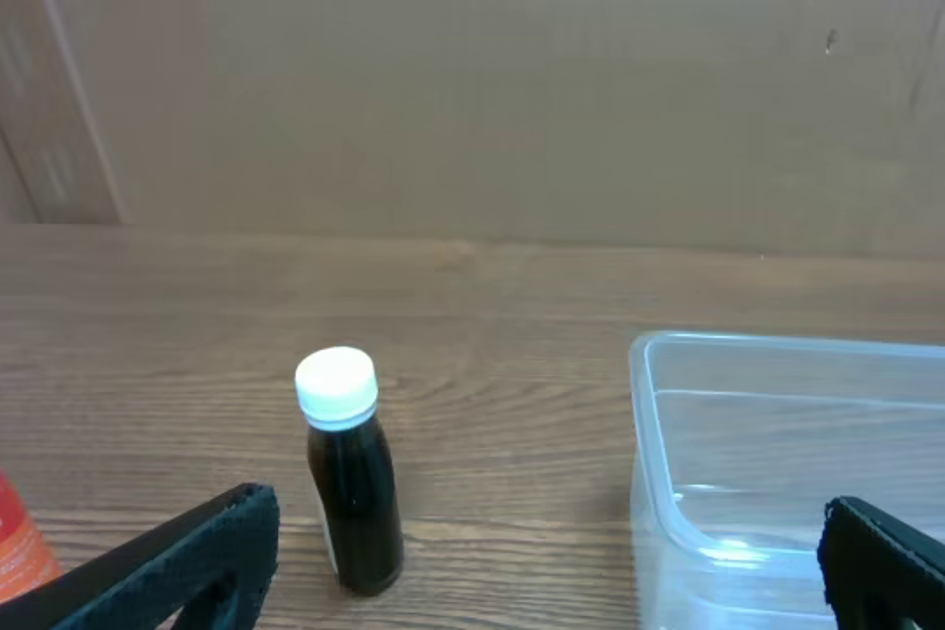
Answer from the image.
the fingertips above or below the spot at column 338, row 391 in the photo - Below.
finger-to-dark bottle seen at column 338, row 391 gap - 14.2 centimeters.
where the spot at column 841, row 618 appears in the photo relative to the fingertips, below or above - Below.
